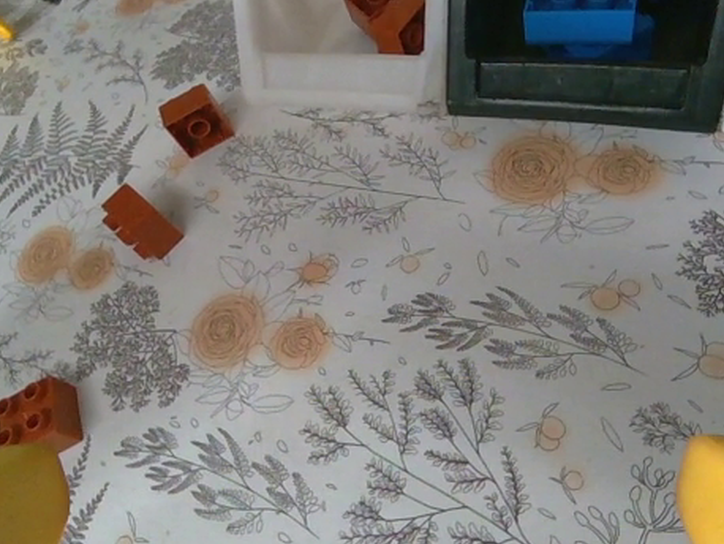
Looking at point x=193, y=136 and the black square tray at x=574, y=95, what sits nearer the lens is the black square tray at x=574, y=95.
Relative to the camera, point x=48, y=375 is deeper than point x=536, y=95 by 5.2 centimeters.
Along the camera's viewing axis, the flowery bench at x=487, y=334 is 27.2 centimeters out.
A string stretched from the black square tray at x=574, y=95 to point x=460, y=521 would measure 18.7 centimeters.
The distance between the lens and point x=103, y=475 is 29.4 centimeters.
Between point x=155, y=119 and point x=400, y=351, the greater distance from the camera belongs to point x=155, y=119.
